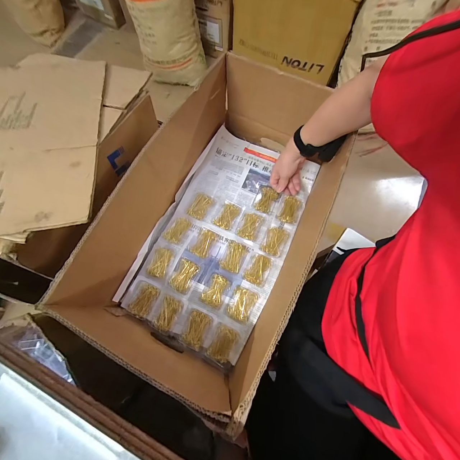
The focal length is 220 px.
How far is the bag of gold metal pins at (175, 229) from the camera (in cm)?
55.5
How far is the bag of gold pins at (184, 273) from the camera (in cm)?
51.0
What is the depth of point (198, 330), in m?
0.471
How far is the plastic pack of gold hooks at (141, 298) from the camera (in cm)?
50.2
